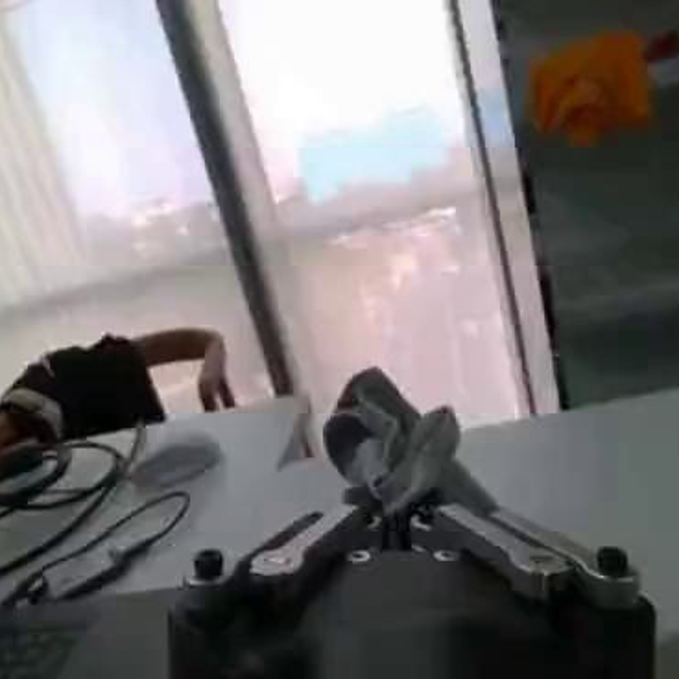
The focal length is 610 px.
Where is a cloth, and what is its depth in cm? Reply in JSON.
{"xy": [593, 87], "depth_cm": 96.3}
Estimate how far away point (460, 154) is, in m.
1.58
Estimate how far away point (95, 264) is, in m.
1.88
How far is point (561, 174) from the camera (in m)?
1.38
